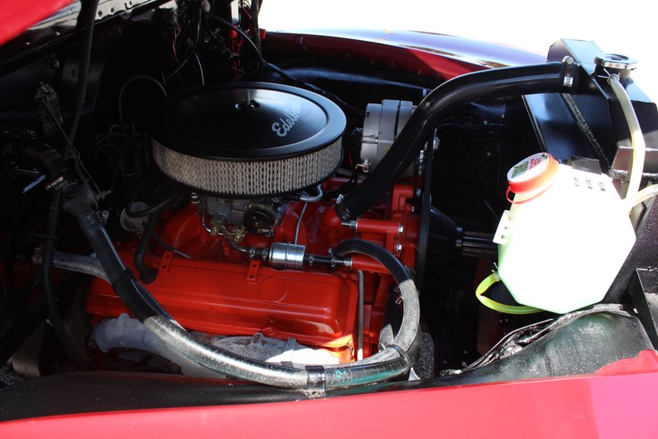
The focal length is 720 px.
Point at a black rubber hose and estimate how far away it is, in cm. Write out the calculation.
Pixel: (229, 360)
Edge pixels: (67, 207), (406, 370)
Span in pixels = √((406 - 67)² + (370 - 207)²) = 376 px
Actual span ≈ 57.7 cm
Distance = focal length × actual span / span in pixels = 720 × 57.7 / 376 = 110.5 cm
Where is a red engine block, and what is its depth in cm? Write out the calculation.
Pixel: (266, 288)
Edge pixels: (89, 293), (414, 263)
Span in pixels = √((414 - 89)² + (293 - 263)²) = 326 px
Actual span ≈ 63.9 cm
Distance = focal length × actual span / span in pixels = 720 × 63.9 / 326 = 141.1 cm
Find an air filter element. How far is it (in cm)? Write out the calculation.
Pixel: (248, 139)
Edge pixels: (153, 141), (340, 137)
Span in pixels = √((340 - 153)² + (141 - 137)²) = 187 px
Actual span ≈ 33.9 cm
Distance = focal length × actual span / span in pixels = 720 × 33.9 / 187 = 130.5 cm
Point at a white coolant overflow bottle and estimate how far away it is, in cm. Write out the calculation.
Pixel: (560, 236)
Edge pixels: (549, 154), (562, 312)
Span in pixels = √((562 - 549)² + (312 - 154)²) = 159 px
Actual span ≈ 24.6 cm
Distance = focal length × actual span / span in pixels = 720 × 24.6 / 159 = 111.4 cm
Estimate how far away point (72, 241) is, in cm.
142.1
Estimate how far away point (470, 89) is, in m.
1.35
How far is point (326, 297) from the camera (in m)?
1.39
